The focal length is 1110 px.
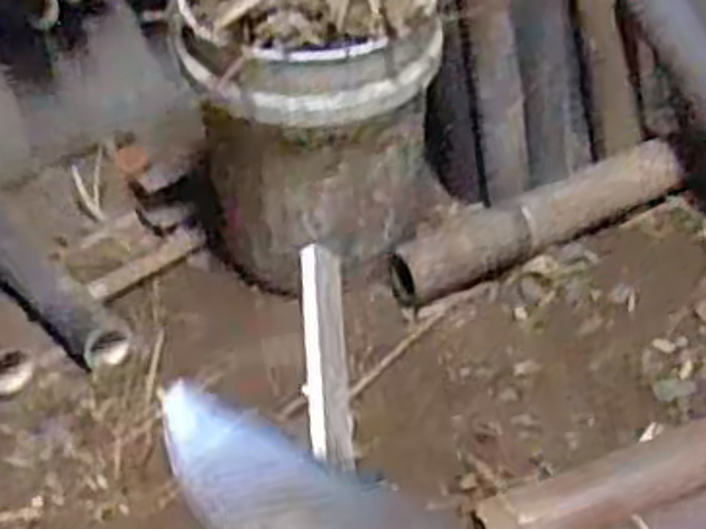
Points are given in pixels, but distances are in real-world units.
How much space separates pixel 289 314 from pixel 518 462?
39.3 cm

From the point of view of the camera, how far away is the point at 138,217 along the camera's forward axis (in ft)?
5.312

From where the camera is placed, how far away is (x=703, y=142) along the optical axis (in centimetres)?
154.9

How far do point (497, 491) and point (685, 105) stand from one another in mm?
706

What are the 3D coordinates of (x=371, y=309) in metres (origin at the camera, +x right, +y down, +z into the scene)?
(0.024, 0.056, 1.398)

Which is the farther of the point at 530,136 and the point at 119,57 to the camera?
the point at 119,57

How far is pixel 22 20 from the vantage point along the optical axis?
1.646 m

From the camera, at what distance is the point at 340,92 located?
4.064ft

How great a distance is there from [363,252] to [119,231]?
408 mm

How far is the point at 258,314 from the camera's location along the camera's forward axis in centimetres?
144.1

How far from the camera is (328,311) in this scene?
406mm

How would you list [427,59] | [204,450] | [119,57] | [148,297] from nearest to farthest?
[204,450] < [427,59] < [148,297] < [119,57]

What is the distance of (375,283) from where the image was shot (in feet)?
4.596

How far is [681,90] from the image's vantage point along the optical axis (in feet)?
5.099

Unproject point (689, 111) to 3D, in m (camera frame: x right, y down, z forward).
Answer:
(0.478, -0.218, 1.557)

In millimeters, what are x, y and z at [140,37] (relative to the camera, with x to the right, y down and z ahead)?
(-329, -353, 1754)

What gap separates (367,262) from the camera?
139.9cm

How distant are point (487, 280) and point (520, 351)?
0.420 ft

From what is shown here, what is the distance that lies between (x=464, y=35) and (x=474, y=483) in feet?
1.953

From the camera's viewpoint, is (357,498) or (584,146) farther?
(584,146)

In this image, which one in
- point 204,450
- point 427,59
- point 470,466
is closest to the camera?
point 204,450

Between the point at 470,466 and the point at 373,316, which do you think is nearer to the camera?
the point at 470,466

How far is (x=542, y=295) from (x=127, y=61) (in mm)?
780
